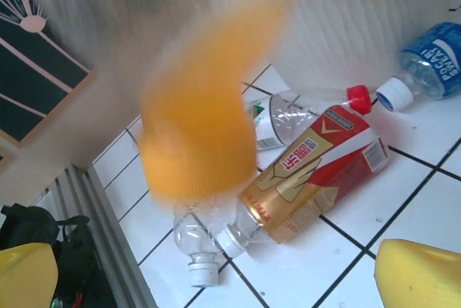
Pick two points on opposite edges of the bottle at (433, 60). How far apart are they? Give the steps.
Real size ≈ 5.9 cm
Edge pixels: (417, 40), (456, 89)
Size in the image = √((456 − 417)² + (89 − 40)²) = 63 px
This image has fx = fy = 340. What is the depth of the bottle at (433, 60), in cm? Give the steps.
Depth = focal length × real size / size in the image = 340 × 5.9 / 63 = 31.8 cm
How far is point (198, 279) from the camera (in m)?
0.346
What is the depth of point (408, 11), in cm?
33.4
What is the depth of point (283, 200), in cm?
30.8
